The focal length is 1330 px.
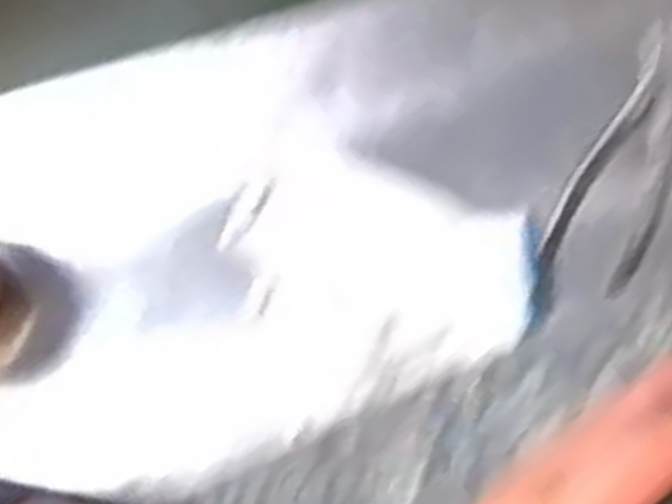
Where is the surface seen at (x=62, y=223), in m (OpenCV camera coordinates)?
(-0.127, -0.013, 0.655)

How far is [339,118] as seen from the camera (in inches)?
24.99

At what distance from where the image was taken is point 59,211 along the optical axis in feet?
2.151

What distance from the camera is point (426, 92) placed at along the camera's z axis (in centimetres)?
63.7

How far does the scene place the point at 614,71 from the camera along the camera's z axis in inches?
25.07

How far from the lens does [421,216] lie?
617 millimetres

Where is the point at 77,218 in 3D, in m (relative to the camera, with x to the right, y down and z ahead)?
(-0.120, -0.016, 0.656)

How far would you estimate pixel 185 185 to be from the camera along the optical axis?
2.138ft

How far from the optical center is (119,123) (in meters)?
0.662

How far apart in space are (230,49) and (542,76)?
152mm

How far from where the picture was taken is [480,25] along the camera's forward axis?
64.7 cm

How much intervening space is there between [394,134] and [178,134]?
0.343 feet

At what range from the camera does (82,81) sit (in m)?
0.673

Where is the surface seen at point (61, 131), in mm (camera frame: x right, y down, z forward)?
(-129, -58, 666)
